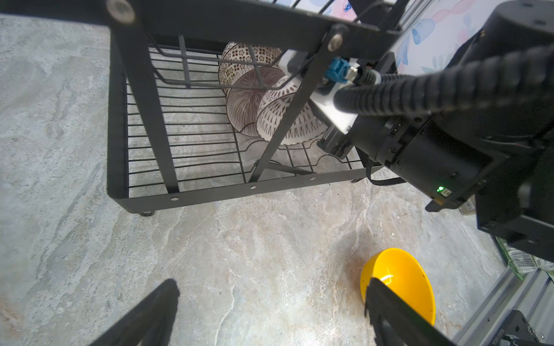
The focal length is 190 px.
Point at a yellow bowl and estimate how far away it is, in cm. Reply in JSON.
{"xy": [398, 278], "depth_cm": 31.6}
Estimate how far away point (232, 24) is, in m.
0.084
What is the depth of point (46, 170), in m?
0.242
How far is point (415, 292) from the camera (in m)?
0.303
